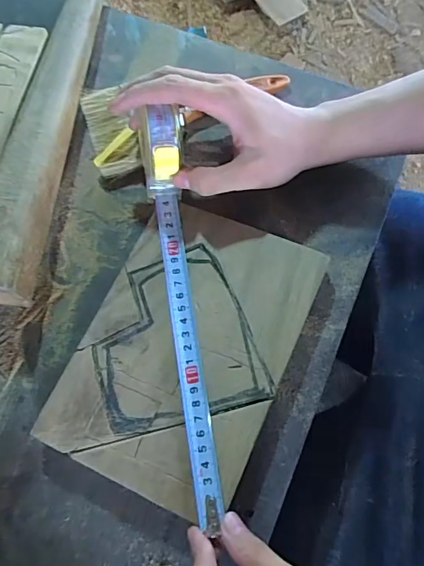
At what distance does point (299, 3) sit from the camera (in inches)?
59.48

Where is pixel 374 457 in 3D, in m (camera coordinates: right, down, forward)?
(0.131, 0.141, 0.350)

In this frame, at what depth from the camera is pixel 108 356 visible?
31.4 centimetres

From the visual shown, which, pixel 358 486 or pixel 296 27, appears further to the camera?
pixel 296 27

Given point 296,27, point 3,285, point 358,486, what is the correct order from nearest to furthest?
1. point 3,285
2. point 358,486
3. point 296,27

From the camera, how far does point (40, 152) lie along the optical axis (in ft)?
1.152

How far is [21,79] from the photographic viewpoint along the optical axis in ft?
1.256

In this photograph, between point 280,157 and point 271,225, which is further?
point 271,225

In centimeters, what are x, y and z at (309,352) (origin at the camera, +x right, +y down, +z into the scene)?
(7.6, 5.4, 33.6)

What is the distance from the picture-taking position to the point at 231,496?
0.280 m

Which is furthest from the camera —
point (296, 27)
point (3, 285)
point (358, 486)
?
point (296, 27)

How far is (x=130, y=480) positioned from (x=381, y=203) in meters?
0.296

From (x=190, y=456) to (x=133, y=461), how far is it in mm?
38

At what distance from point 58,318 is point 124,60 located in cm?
26.6

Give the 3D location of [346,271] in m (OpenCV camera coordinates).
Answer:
(0.110, -0.009, 0.355)

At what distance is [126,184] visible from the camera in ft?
1.268

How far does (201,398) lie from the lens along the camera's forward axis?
302 millimetres

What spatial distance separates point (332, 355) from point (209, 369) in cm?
9.8

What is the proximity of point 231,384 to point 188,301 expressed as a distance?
0.069 meters

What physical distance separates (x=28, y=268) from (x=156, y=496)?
0.622 ft

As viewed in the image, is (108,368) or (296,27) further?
(296,27)

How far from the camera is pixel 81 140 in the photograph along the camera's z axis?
397 millimetres

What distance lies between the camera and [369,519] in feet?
1.082
